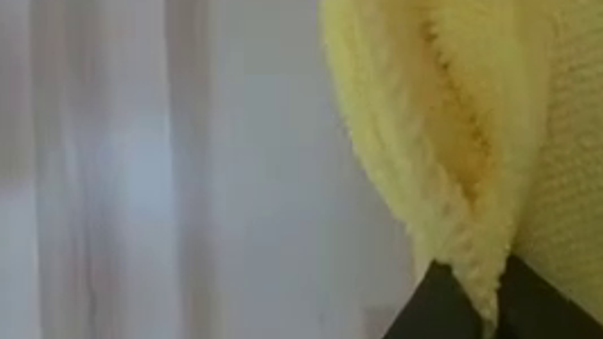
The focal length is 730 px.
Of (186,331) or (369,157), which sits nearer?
(369,157)

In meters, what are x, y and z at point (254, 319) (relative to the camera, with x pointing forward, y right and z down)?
(0.143, -0.009, 0.029)

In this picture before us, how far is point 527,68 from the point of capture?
0.107m

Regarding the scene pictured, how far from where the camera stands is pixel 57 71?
0.574ft

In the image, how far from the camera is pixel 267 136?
14.2 centimetres

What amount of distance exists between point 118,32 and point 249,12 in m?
0.036

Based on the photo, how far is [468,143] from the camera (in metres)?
0.109

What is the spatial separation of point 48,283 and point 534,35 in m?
0.124

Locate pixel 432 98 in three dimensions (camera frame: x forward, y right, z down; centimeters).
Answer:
(11.0, 2.0, -1.1)

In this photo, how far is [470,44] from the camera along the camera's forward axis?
10.9 centimetres

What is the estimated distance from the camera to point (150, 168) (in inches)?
6.25

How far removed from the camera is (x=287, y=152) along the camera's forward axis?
13.9 centimetres

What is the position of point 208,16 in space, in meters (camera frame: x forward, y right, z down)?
(0.150, -0.018, -0.031)

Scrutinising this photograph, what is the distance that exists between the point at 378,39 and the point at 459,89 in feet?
0.048

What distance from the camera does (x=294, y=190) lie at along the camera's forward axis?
0.138 m

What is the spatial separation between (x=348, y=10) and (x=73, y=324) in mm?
100

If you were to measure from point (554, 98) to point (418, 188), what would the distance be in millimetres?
25

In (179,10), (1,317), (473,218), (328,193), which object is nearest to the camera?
(473,218)

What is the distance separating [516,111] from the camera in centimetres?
10.6

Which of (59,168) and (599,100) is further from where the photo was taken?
(59,168)

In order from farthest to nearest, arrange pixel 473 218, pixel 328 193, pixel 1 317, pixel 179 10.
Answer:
pixel 1 317 > pixel 179 10 > pixel 328 193 > pixel 473 218

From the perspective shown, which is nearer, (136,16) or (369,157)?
(369,157)
